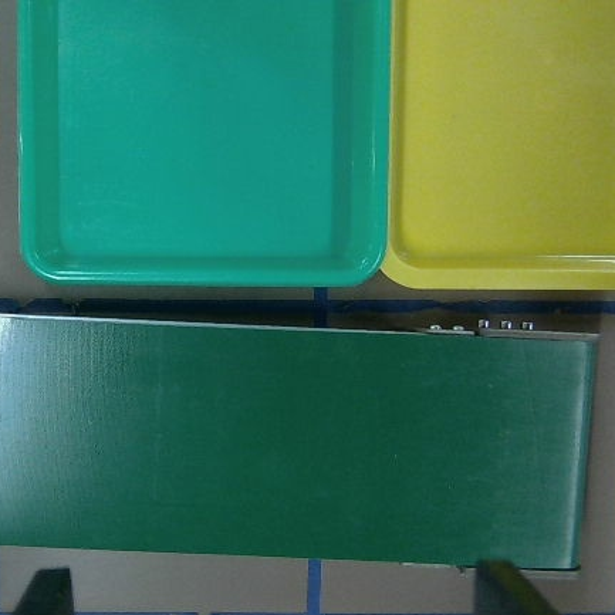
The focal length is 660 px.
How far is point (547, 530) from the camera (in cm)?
42.5
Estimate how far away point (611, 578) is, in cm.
50.0
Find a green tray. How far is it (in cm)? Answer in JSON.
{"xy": [206, 135], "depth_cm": 47.0}
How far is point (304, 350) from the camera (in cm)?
41.5
